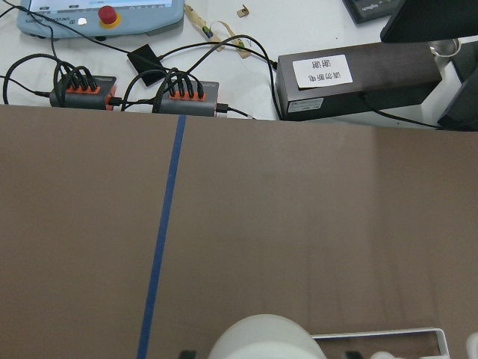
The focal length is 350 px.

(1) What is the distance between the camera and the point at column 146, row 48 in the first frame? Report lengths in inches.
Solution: 23.6 in
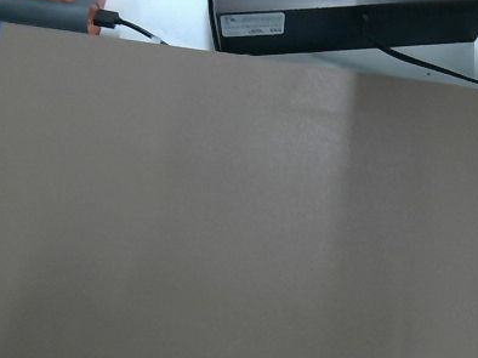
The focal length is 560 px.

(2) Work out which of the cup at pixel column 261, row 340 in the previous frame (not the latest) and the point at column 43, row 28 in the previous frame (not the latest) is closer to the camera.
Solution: the cup at pixel column 261, row 340 in the previous frame (not the latest)
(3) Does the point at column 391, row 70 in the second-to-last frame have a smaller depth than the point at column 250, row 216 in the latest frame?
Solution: no
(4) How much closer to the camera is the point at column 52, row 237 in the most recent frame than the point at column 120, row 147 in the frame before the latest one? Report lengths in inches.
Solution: 3.4 in
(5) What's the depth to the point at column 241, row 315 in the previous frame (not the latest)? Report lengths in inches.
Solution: 14.6 in
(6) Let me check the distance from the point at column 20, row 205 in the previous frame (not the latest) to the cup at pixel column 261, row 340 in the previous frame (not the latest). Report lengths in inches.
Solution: 14.7 in
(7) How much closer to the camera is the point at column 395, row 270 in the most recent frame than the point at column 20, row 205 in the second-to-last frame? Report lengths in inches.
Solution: 3.3 in
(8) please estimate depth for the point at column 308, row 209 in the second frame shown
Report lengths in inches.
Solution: 13.7 in
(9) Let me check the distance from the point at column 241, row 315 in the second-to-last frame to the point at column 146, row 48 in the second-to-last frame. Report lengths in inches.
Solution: 18.4 in
